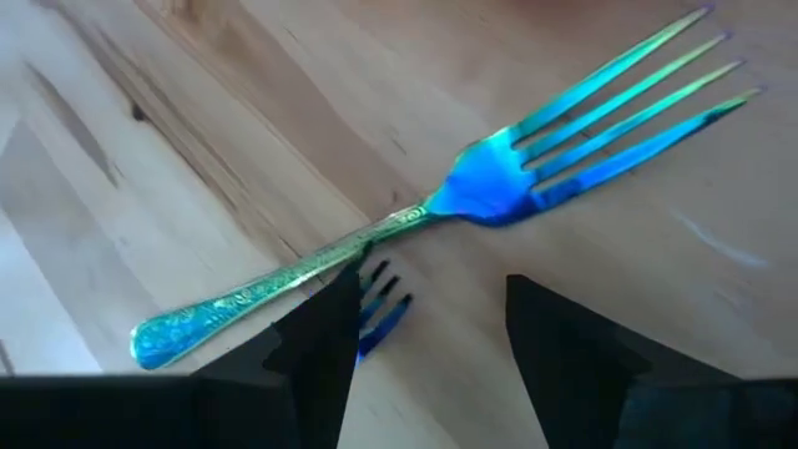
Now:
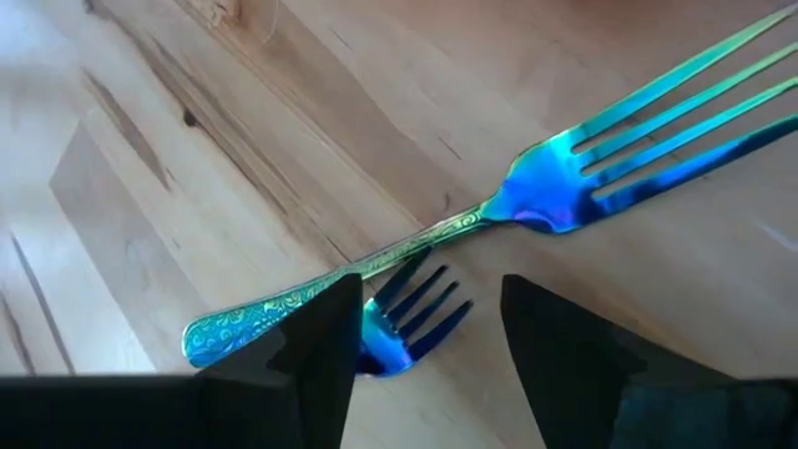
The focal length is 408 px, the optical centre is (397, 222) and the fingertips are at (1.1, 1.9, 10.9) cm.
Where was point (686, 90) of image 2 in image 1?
[615, 86]
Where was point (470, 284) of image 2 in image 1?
[416, 278]
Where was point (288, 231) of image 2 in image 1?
[239, 227]
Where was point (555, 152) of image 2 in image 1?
[495, 149]
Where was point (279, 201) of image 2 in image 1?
[230, 197]
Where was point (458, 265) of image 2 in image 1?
[404, 259]
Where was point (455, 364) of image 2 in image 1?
[402, 359]
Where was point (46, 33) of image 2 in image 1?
out of view
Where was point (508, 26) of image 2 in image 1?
[454, 24]
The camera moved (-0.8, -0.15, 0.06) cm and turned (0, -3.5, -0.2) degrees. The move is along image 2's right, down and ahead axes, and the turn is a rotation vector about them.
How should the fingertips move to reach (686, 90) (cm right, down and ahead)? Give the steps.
Match in image 1: (615, 86)
Lens distortion: small
Without the rotation = (615, 86) rotated by (0, 3.5, 0.2) degrees = (649, 82)
Disparity in x = 649 − 686 = -37 px
Pixels from centre = 649 − 397 = 252 px
Depth = (focal length × move right − pixels from centre × move ahead) ÷ disparity = (408 × (-0.8) − 252 × 0.06) ÷ (-37) = (-326.4 − 15.12) ÷ (-37) = -341.52 ÷ (-37) = 9.2 cm
Right of the camera = (x − centre x) × depth ÷ focal length = (686 − 397) × 9.2 ÷ 408 = 6.5 cm
Down from the camera = (y − centre y) × depth ÷ focal length = (90 − 222) × 9.2 ÷ 408 = -3.0 cm
Offset = (right, down, depth) − fingertips = (6.5, -3.0, 9.2) − (1.1, 1.9, 10.9) = (5.4, -4.9, -1.7) cm
Between the fingers? no
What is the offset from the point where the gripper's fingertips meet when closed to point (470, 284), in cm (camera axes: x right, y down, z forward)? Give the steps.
Match in image 1: (416, 278)
Lens distortion: small
Without the rotation = (416, 278) rotated by (0, 3.5, 0.2) degrees = (441, 278)
Disparity in x = 441 − 470 = -29 px
Pixels from centre = 441 − 397 = 44 px
Depth = (focal length × move right − pixels from centre × move ahead) ÷ disparity = (408 × (-0.8) − 44 × 0.06) ÷ (-29) = (-326.4 − 2.64) ÷ (-29) = -329.04 ÷ (-29) = 11.3 cm
Right of the camera = (x − centre x) × depth ÷ focal length = (470 − 397) × 11.3 ÷ 408 = 2.0 cm
Down from the camera = (y − centre y) × depth ÷ focal length = (284 − 222) × 11.3 ÷ 408 = 1.7 cm
Offset = (right, down, depth) − fingertips = (2.0, 1.7, 11.3) − (1.1, 1.9, 10.9) = (0.9, -0.2, 0.4) cm
Between the fingers? yes
